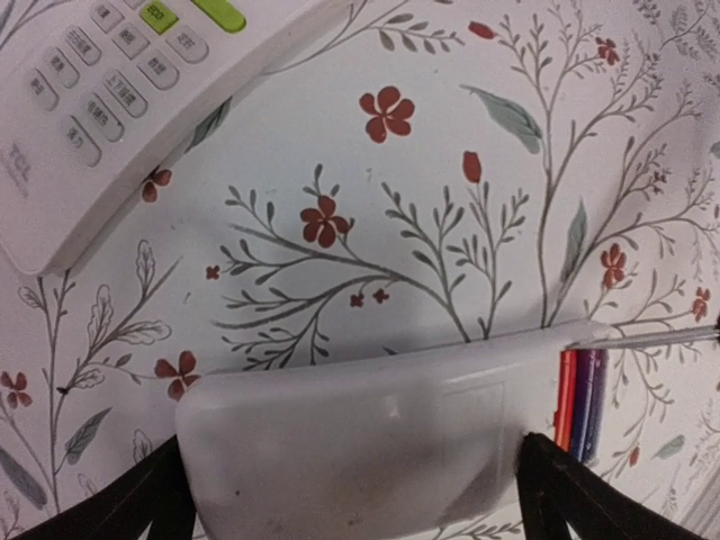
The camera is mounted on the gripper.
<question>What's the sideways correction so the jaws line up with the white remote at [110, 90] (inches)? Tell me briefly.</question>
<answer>2.4 inches to the left, more or less.</answer>
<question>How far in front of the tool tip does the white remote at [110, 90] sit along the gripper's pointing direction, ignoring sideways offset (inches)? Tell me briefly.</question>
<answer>0.8 inches in the pointing direction.</answer>
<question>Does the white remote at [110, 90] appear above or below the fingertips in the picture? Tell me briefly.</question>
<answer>In the picture, the white remote at [110, 90] is above the fingertips.</answer>
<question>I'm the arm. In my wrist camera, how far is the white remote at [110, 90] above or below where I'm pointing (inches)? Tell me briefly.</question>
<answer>Estimate: 3.7 inches up.</answer>
